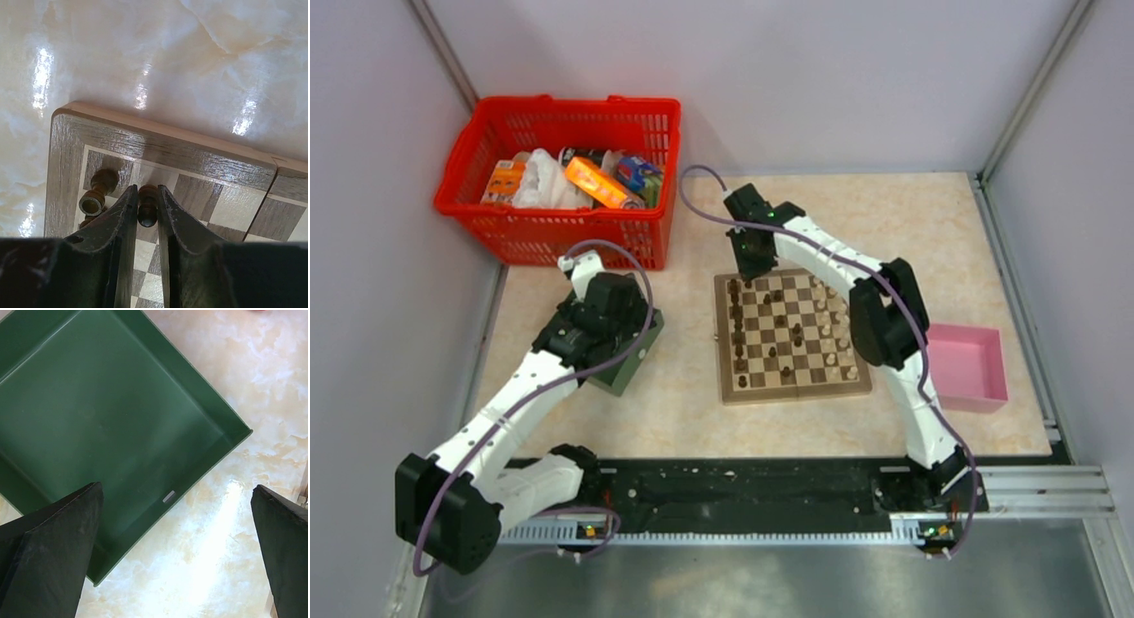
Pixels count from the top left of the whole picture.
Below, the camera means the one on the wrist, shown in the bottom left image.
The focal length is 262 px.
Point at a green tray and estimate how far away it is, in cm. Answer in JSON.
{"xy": [90, 418], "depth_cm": 26.2}
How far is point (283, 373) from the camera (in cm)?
29.1
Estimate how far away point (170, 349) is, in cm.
22.3
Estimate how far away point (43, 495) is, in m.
0.256
